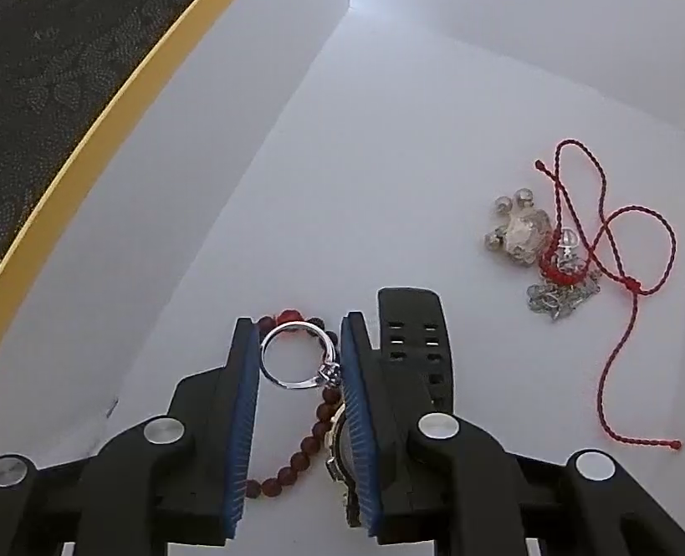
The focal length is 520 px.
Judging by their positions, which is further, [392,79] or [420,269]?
[392,79]

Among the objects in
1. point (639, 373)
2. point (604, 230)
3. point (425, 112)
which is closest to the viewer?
point (639, 373)

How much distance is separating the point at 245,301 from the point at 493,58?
0.196m

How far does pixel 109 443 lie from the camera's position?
7.6 cm

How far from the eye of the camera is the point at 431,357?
0.157 metres

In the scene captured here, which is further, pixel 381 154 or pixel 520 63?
pixel 520 63

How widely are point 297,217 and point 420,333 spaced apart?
9.7cm

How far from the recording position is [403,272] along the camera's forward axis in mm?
227

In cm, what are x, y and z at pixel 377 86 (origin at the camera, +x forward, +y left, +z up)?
(26.2, -2.0, 10.2)

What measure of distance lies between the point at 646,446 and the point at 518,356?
81 millimetres

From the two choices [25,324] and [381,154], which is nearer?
[25,324]

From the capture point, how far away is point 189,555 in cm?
18.0

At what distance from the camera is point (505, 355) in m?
0.215

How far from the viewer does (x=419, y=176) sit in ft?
0.800

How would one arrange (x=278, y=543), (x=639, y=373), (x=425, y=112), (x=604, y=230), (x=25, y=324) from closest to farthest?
(x=25, y=324), (x=278, y=543), (x=639, y=373), (x=604, y=230), (x=425, y=112)

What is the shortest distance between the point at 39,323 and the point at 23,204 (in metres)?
0.142

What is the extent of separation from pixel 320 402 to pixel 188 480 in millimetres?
133

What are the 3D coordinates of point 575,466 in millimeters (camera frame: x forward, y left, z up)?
(74, -38, -32)

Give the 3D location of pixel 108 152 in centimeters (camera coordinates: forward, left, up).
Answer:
(13.6, 6.9, 3.6)

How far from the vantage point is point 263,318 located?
8.38 inches

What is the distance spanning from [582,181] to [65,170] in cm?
23.7

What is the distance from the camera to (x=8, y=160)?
0.245 meters

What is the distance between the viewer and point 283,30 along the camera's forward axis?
0.214m
